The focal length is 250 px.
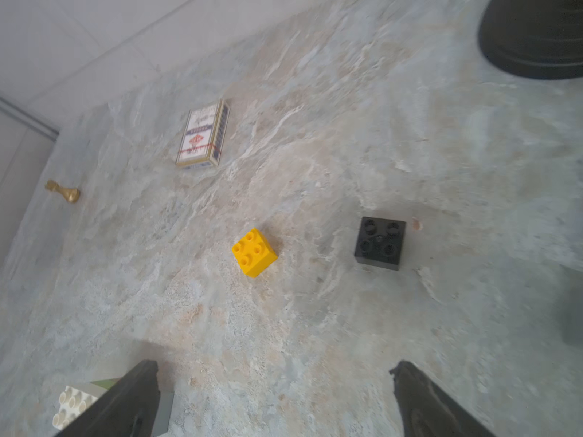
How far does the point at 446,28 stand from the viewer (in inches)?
10.34

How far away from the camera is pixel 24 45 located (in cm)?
44.6

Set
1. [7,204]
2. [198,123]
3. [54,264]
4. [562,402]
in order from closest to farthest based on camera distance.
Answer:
[562,402] < [198,123] < [54,264] < [7,204]

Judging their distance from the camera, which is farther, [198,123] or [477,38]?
[198,123]

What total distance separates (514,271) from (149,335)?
13.47 inches

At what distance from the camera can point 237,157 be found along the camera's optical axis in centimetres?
32.0

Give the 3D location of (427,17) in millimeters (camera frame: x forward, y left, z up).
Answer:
(277, -139, 193)

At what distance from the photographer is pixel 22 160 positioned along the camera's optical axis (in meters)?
0.573

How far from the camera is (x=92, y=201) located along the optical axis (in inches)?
17.02

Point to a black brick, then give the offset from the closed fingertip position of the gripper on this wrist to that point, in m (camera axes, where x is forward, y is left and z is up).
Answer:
[380, 243], offset (0.102, -0.074, 0.037)

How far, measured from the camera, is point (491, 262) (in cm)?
18.0

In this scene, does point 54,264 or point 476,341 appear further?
point 54,264

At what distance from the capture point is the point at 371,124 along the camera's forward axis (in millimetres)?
258

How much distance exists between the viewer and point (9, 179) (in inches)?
21.54

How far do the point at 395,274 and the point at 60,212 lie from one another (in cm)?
62.3

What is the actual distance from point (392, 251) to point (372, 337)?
0.207ft

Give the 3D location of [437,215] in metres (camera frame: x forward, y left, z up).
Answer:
(0.204, -0.114, 0.002)

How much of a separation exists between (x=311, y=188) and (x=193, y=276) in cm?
16.4
